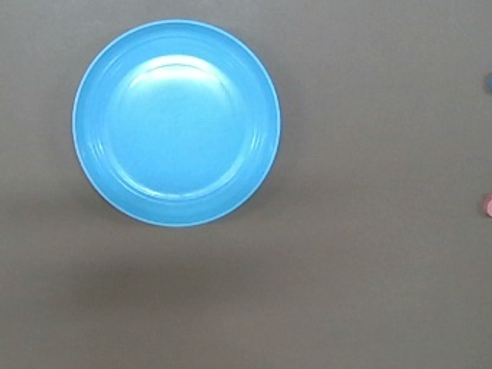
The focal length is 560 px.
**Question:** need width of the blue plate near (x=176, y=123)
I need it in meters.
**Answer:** 0.199

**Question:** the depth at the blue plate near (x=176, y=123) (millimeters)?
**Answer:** 553

